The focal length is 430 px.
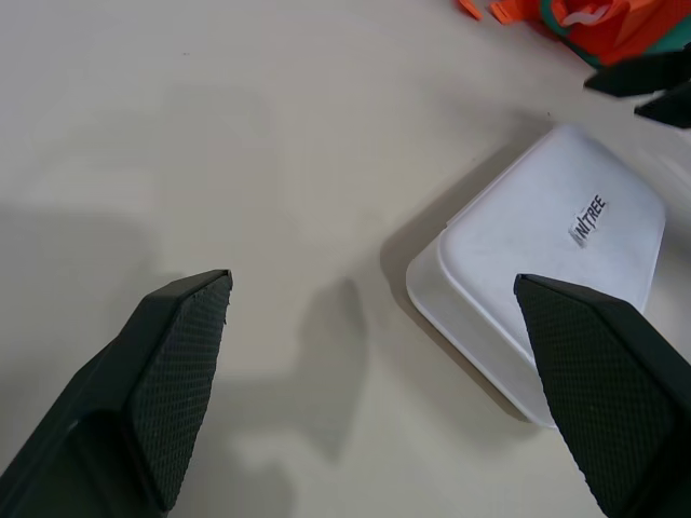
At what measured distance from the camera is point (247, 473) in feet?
0.40

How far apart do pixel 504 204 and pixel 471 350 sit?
0.201 feet

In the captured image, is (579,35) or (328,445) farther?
(579,35)

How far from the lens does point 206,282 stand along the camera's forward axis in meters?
0.09

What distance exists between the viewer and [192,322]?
78 millimetres

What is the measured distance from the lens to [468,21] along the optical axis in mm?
359

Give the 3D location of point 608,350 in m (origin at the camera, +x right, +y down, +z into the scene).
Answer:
(0.043, 0.015, 0.069)

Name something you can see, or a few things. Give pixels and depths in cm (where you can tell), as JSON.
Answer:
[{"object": "white box", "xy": [551, 243], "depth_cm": 17.2}, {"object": "orange strap", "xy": [509, 10]}, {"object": "cream table", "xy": [216, 130]}]

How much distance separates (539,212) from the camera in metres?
0.18

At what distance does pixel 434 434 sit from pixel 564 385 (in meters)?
0.08

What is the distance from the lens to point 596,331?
0.07 meters

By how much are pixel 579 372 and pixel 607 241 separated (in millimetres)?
138

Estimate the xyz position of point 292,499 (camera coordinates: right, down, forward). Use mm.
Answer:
(-15, 70, 123)

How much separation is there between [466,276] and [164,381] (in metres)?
0.11

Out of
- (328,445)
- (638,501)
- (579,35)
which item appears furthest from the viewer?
(579,35)

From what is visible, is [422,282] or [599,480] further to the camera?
[422,282]

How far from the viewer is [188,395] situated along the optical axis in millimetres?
76

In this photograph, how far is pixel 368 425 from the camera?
0.14 metres
